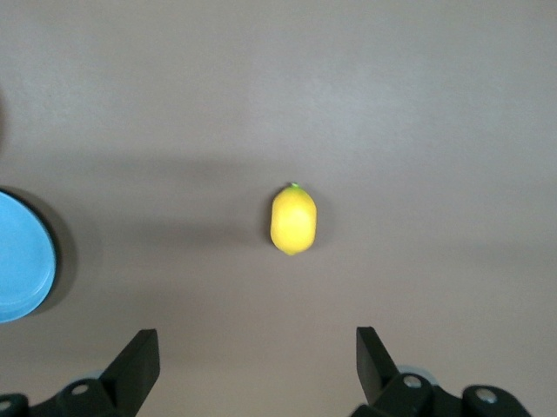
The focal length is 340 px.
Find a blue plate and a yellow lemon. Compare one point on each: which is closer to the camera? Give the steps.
Blue plate: at (28, 254), depth ≈ 46.2 cm
Yellow lemon: at (294, 210), depth ≈ 40.5 cm
Comparison: 40.5 < 46.2
Answer: yellow lemon
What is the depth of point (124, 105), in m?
0.430
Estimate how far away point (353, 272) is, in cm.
48.3
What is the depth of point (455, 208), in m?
0.462
